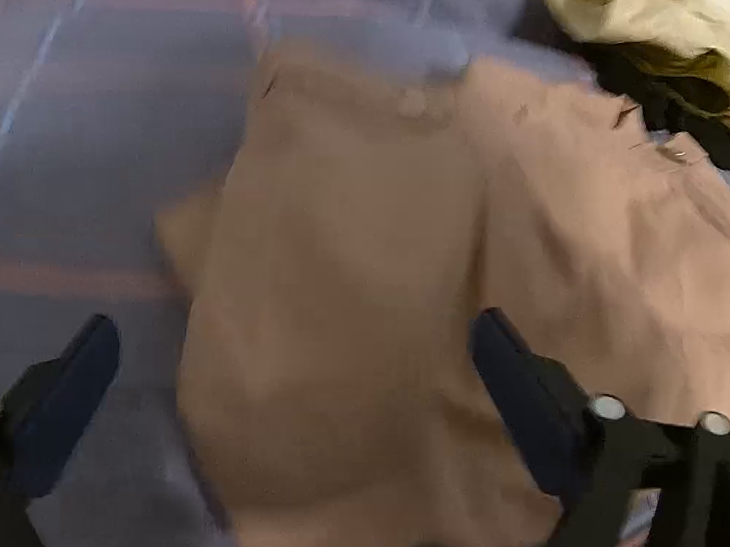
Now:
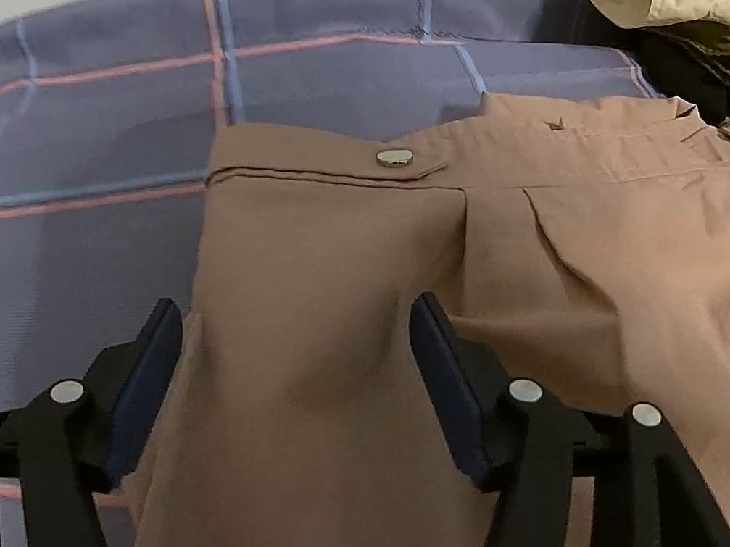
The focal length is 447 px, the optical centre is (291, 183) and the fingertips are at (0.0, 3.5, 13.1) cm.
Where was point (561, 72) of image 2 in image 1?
[531, 63]
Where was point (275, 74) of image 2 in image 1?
[301, 21]
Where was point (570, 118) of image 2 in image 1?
[536, 92]
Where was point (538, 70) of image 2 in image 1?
[512, 57]
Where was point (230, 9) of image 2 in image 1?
out of view
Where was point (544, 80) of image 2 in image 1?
[517, 65]
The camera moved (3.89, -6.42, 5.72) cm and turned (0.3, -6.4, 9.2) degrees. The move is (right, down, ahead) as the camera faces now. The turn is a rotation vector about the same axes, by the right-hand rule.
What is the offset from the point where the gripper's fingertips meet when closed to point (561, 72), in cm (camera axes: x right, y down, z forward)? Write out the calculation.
In image 1: (531, 63)
Lens distortion: too large to triangulate
Depth ≈ 27.2 cm
Right of the camera ≈ 19.5 cm
Down from the camera ≈ -7.9 cm
Offset = (right, down, depth) - fingertips = (19.5, -7.9, 27.2) - (0.0, 3.5, 13.1) = (19.5, -11.4, 14.1) cm
Would closing now pinch that exact spot? no
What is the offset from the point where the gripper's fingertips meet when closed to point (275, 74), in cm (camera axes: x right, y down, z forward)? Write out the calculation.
In image 1: (301, 21)
Lens distortion: too large to triangulate
Depth ≈ 29.4 cm
Right of the camera = (x - centre x) · depth / focal length = (275 - 291) · 29.4 / 447 = -1.1 cm
Down from the camera = (y - centre y) · depth / focal length = (74 - 183) · 29.4 / 447 = -7.2 cm
Offset = (right, down, depth) - fingertips = (-1.1, -7.2, 29.4) - (0.0, 3.5, 13.1) = (-1.1, -10.7, 16.3) cm
Would closing now pinch that exact spot? no
